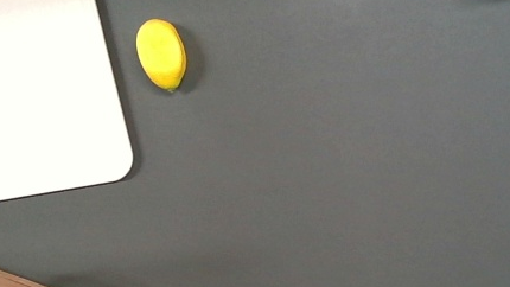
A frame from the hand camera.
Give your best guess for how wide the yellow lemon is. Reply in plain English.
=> 5.5 cm
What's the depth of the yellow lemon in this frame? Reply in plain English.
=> Depth: 55.6 cm.
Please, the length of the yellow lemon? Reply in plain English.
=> close to 8.2 cm
